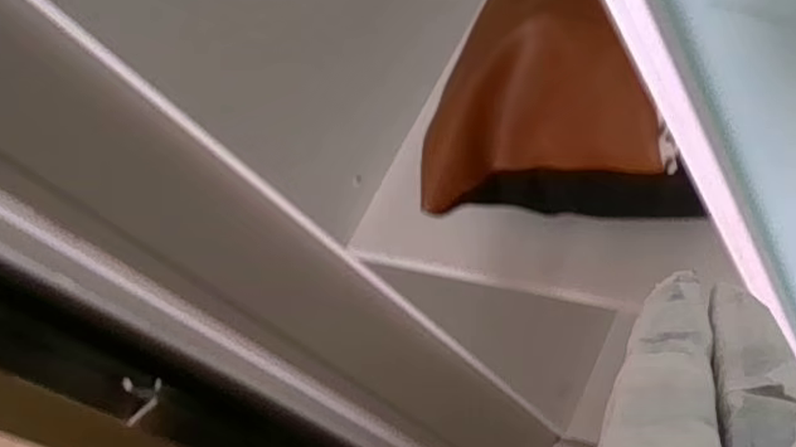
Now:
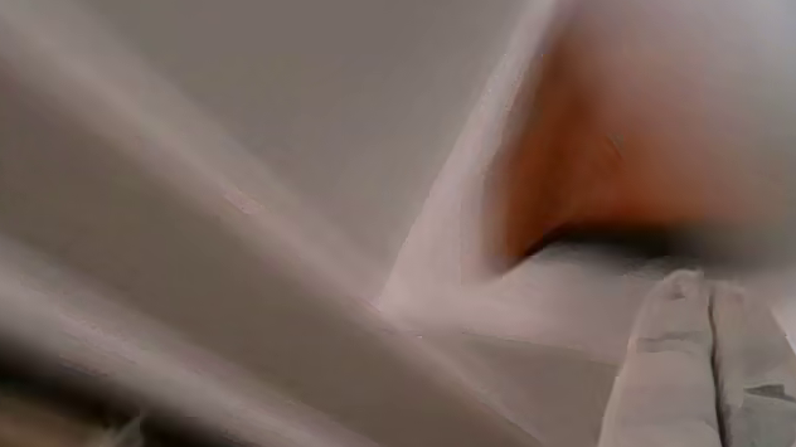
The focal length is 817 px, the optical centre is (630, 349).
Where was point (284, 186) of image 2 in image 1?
[269, 147]
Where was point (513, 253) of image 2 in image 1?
[447, 196]
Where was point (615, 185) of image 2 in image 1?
[533, 142]
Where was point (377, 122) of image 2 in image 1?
[351, 97]
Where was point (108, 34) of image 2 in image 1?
[126, 15]
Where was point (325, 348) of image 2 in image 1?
[306, 289]
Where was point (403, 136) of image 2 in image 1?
[375, 110]
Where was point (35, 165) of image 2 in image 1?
[66, 118]
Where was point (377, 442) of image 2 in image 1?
[353, 377]
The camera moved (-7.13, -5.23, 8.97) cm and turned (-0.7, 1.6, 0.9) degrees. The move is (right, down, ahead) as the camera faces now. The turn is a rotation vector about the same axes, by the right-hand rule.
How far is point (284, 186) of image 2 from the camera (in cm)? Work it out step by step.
In image 1: (269, 147)
Lens distortion: small
Without the rotation = (269, 147) rotated by (0.7, -1.6, -0.9) degrees = (237, 140)
Disparity in x = 237 − 284 = -47 px
Pixels from centre = 237 − 630 = -393 px
Depth = (focal length × move right − pixels from centre × move ahead) ÷ disparity = (817 × (-7.13) − (-393) × 8.97) ÷ (-47) = (-5825.21 − (-3525.21)) ÷ (-47) = -2300 ÷ (-47) = 48.9 cm
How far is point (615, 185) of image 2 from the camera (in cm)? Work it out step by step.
In image 1: (533, 142)
Lens distortion: small
Without the rotation = (533, 142) rotated by (0.7, -1.6, -0.9) degrees = (506, 132)
Disparity in x = 506 − 615 = -109 px
Pixels from centre = 506 − 630 = -124 px
Depth = (focal length × move right − pixels from centre × move ahead) ÷ disparity = (817 × (-7.13) − (-124) × 8.97) ÷ (-109) = (-5825.21 − (-1112.28)) ÷ (-109) = -4712.93 ÷ (-109) = 43.2 cm
